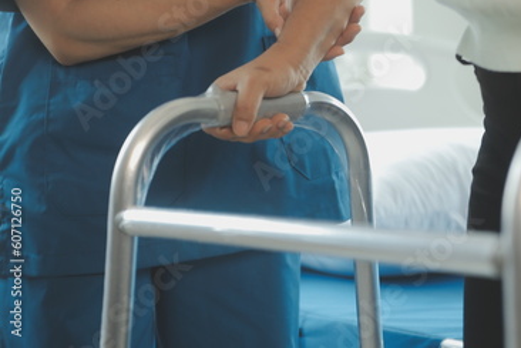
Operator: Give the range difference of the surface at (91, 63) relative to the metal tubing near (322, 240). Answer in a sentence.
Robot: The surface at (91, 63) sits 2.1 ft further back.
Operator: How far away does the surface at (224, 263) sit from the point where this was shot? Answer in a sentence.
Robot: The depth is 7.5 ft.
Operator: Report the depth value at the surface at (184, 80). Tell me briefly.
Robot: Looks like 7.5 ft.
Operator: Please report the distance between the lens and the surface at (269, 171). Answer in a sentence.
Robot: I'd estimate 7.6 ft.
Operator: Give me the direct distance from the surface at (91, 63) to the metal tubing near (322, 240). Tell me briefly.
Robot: Roughly 2.5 ft.
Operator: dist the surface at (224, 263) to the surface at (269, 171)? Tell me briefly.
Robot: roughly 0.5 ft
